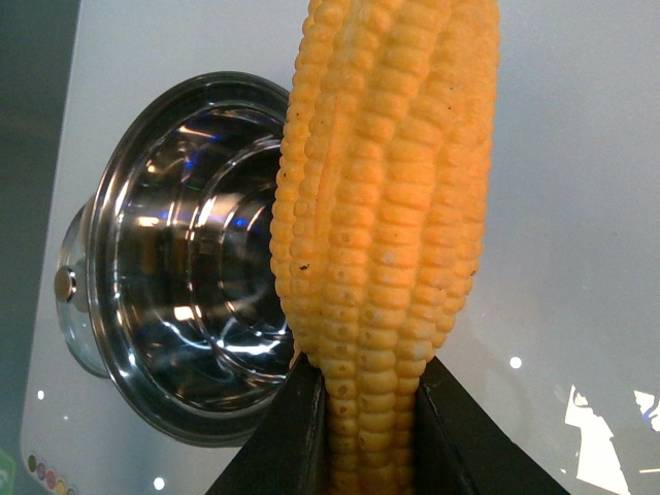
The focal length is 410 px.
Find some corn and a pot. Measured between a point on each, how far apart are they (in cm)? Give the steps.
Corn: at (382, 228), depth ≈ 7.5 cm
Pot: at (114, 249), depth ≈ 33.1 cm
Difference in the image plane ≈ 18.4 cm
Depth difference = 33.1 − 7.5 = 25.6 cm
Total distance = √(difference in the image plane² + depth difference²) = √(18.4² + 25.6²) = 31.5 cm
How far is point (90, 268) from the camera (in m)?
0.318
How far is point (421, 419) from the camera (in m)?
0.076
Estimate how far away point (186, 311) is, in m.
0.370
